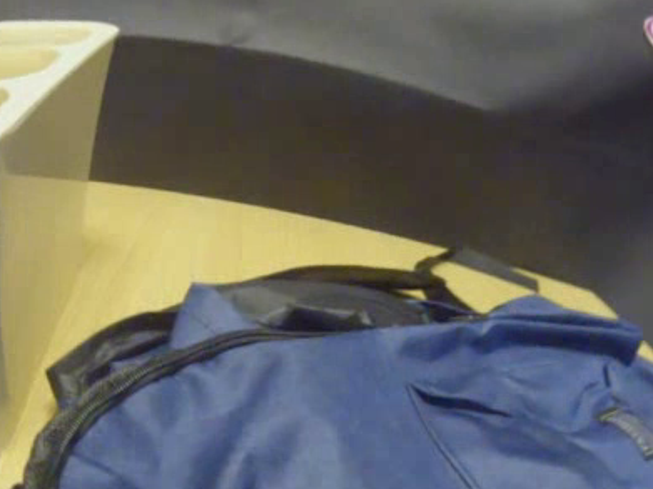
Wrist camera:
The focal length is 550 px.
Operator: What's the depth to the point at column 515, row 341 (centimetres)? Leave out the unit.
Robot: 30.9
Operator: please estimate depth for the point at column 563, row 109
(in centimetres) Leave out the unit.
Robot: 57.8
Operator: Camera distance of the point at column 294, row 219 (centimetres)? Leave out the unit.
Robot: 61.2
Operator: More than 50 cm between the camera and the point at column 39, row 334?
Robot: No
